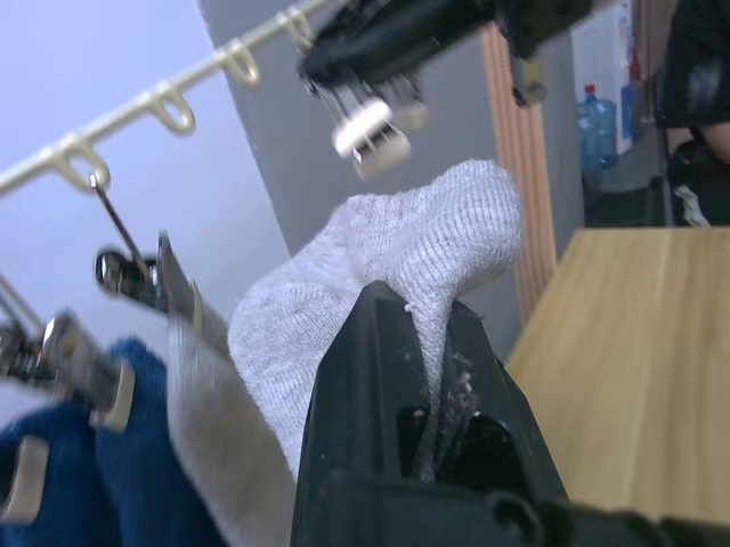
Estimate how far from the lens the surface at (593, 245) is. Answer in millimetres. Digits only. 544
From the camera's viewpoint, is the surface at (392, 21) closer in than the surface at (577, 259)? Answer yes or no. Yes.
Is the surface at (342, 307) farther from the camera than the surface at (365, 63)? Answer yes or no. No.
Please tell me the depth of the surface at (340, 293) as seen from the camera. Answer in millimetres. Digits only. 108
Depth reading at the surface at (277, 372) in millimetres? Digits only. 103
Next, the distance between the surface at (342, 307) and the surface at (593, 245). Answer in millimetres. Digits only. 528
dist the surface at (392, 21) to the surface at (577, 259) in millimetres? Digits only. 464
